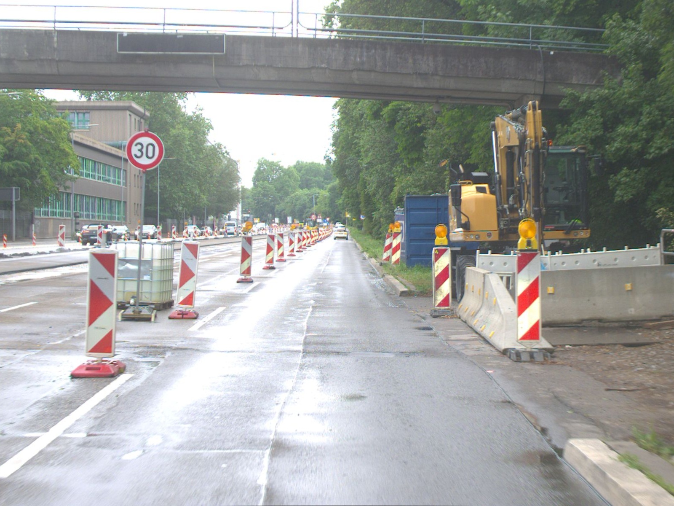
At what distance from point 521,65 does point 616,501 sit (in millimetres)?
25956

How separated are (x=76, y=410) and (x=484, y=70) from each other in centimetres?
2276

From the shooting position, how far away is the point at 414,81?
109ft

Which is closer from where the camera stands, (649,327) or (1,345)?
(1,345)

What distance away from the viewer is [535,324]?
1659 cm

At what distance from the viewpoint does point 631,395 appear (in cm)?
1324

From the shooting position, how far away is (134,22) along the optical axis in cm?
3335

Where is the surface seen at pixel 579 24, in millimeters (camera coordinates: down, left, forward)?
(-5972, -6396, 38061)

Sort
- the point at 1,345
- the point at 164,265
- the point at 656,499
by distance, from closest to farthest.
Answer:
the point at 656,499, the point at 1,345, the point at 164,265

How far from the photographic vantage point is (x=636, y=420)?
1163 cm

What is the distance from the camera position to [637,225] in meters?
36.2

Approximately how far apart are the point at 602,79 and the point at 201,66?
923cm

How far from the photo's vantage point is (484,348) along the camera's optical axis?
17.7m

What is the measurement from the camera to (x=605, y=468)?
8.50 meters

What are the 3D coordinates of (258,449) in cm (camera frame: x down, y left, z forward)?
(130, 53, 963)

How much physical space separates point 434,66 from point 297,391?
816 inches

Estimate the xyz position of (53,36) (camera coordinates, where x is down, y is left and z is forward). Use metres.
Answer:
(-4.92, 6.49, 33.04)

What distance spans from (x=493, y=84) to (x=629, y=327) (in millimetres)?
12825

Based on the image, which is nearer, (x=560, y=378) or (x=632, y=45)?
(x=560, y=378)

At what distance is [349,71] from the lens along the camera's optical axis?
33.2 metres

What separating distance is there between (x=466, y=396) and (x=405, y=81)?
2105 centimetres

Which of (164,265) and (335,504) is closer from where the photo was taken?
(335,504)

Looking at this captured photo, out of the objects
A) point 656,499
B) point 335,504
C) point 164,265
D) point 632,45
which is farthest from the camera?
point 632,45
